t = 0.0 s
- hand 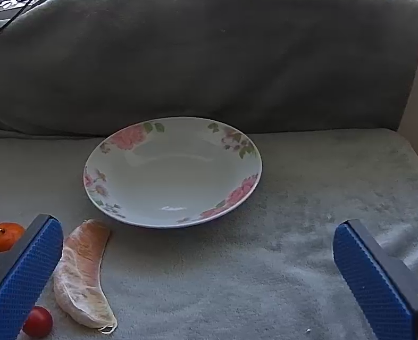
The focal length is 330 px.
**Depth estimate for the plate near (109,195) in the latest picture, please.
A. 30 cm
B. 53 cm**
A. 30 cm

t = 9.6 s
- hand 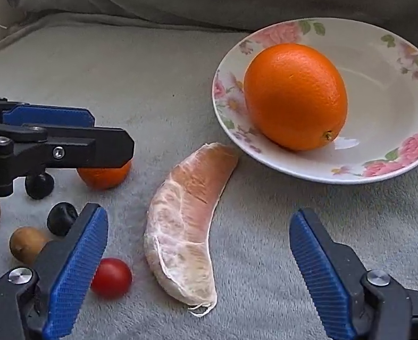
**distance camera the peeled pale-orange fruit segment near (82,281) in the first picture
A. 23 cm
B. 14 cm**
A. 23 cm

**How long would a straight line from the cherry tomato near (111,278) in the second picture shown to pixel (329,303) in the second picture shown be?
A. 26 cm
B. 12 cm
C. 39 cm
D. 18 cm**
B. 12 cm

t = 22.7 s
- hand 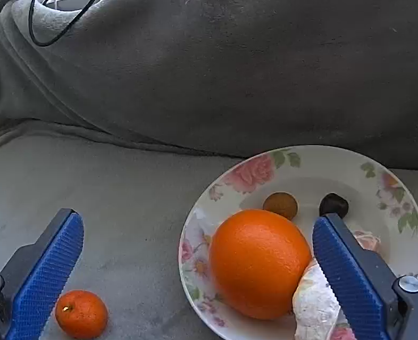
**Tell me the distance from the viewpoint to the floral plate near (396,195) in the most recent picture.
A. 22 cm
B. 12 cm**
A. 22 cm

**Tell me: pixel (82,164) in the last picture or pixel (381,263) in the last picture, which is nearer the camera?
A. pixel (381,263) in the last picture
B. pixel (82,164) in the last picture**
A. pixel (381,263) in the last picture

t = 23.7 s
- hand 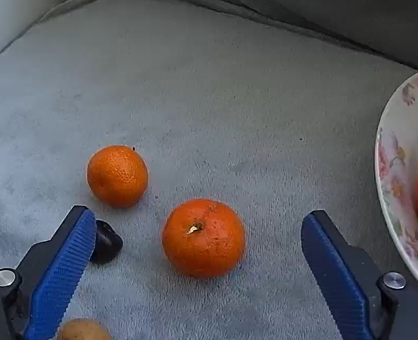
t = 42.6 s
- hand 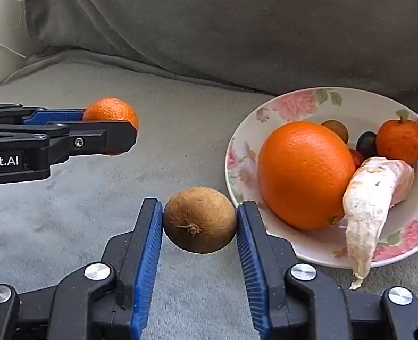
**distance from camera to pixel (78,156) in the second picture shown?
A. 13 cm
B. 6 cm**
A. 13 cm

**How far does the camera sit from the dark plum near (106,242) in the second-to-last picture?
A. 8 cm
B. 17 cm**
B. 17 cm

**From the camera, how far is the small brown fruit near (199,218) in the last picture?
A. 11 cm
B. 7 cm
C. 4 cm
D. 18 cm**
A. 11 cm

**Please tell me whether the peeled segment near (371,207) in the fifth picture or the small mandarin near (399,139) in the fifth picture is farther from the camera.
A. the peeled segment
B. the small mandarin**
B. the small mandarin

